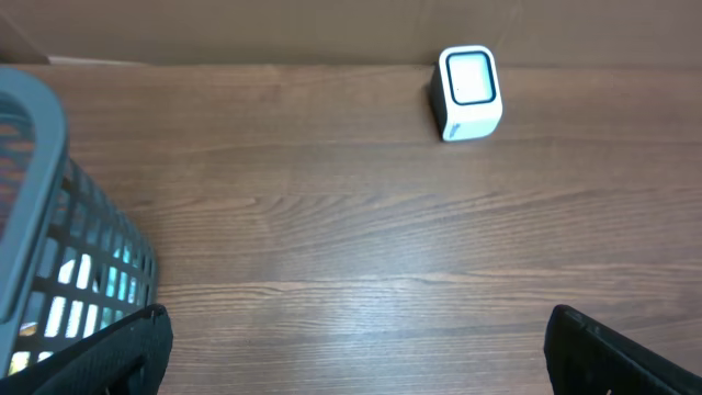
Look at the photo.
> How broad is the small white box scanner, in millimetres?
approximately 102 millimeters
